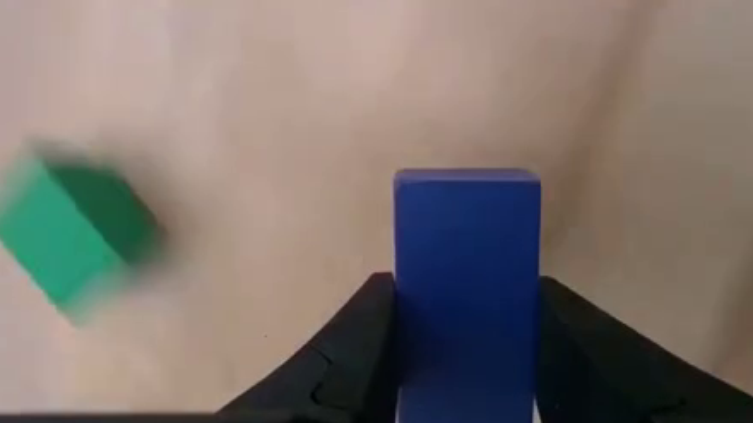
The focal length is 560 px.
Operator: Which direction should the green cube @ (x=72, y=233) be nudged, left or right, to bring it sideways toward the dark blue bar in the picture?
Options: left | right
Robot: right
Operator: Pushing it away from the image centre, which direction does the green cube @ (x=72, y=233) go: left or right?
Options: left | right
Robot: left
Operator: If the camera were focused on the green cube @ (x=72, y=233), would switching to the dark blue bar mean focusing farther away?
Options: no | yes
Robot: no
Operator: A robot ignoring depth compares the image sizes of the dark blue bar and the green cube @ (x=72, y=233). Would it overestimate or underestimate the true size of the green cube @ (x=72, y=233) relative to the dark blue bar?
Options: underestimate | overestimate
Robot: underestimate
